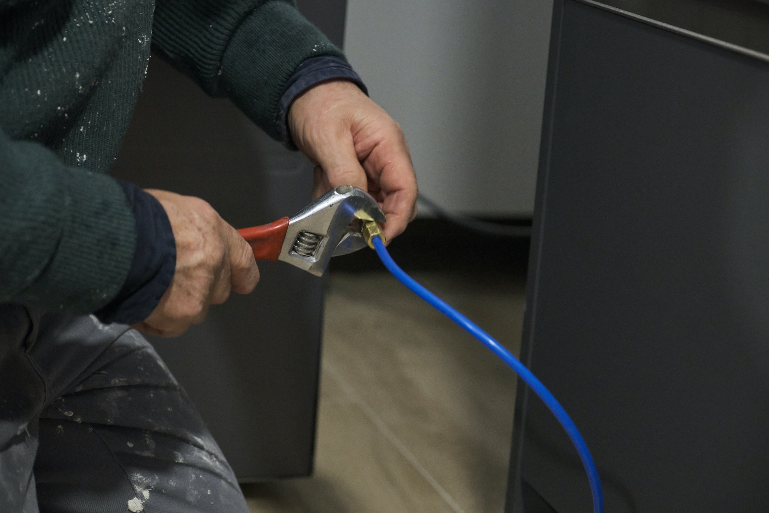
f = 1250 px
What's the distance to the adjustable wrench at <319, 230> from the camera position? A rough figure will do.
122cm.

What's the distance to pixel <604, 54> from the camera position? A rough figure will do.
124cm.

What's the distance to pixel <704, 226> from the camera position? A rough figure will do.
115cm.

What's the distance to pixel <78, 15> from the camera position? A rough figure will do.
115cm.

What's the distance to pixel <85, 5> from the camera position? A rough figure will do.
116cm.

